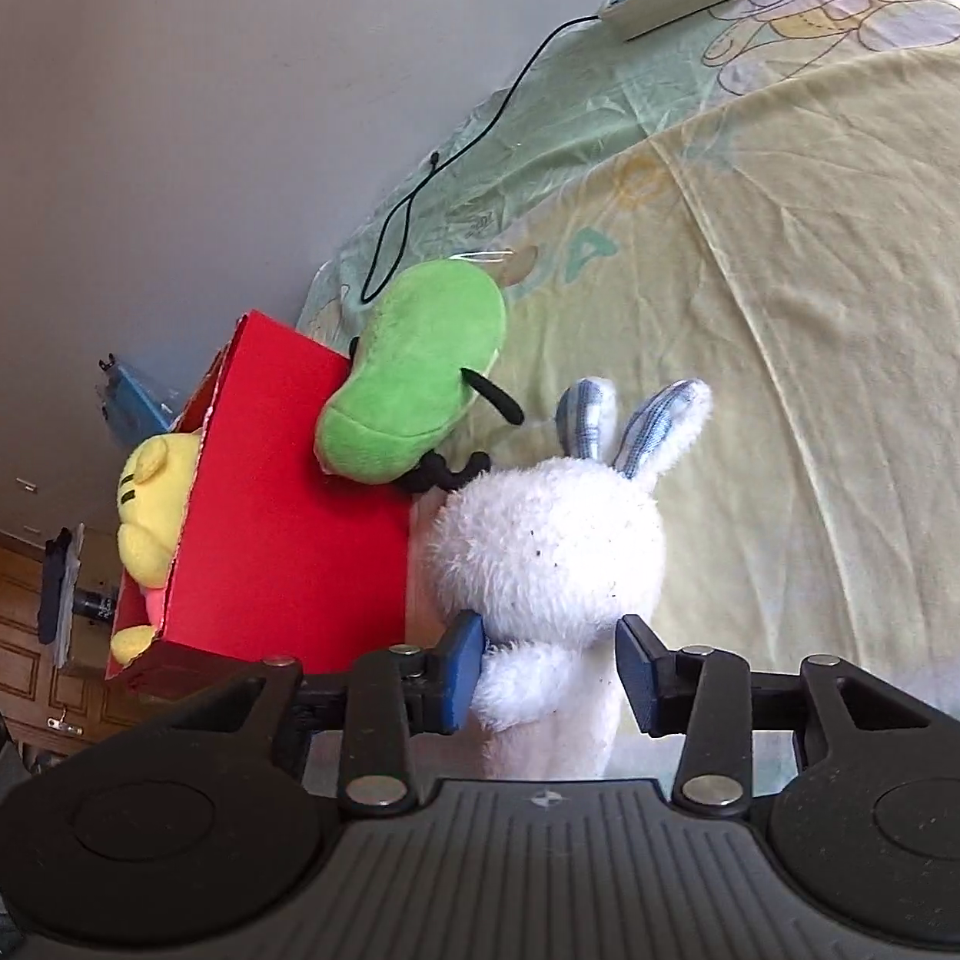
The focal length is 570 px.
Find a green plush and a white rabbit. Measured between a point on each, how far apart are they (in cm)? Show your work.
Green plush: pixel (410, 384), depth: about 25.6 cm
White rabbit: pixel (549, 553), depth: about 13.3 cm
Gap across the image: about 8.9 cm
Depth gap = 25.6 - 13.3 = 12.3 cm
Total distance = sqrt(gap across the image^2 + depth gap^2) = sqrt(8.9^2 + 12.3^2) = 15.2 cm
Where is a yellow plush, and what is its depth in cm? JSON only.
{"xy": [153, 508], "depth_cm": 29.2}
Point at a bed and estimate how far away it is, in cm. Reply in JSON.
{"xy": [896, 308], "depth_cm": 15.8}
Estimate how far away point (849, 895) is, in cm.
3.7
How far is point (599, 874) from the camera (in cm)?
4.4
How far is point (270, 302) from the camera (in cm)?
77.8
